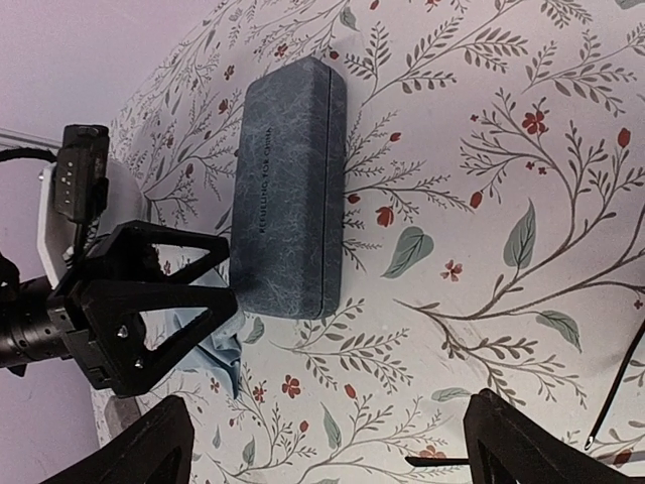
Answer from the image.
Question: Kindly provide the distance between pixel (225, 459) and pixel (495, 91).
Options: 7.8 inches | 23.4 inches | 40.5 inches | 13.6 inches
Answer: 13.6 inches

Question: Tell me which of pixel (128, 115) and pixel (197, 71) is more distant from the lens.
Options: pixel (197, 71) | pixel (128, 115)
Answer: pixel (128, 115)

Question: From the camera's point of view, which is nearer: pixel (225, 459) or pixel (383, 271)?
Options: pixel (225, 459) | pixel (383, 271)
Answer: pixel (383, 271)

